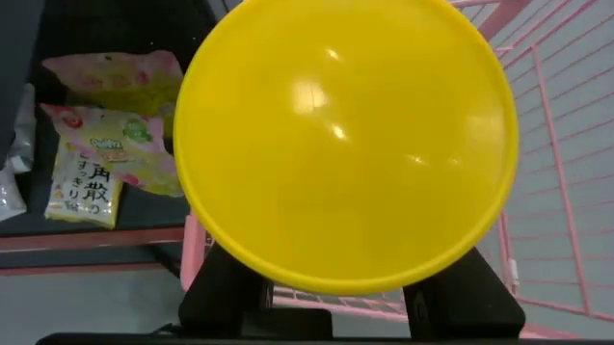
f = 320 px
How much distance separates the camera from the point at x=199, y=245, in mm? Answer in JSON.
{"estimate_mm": 319}
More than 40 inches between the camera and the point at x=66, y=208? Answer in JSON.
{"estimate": false}
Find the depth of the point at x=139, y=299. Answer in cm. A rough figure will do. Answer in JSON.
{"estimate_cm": 99}
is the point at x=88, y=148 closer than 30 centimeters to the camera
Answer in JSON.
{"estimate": false}
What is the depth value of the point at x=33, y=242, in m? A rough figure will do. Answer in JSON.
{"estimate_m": 0.58}
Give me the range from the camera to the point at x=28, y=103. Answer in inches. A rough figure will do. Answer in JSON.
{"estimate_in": 24}
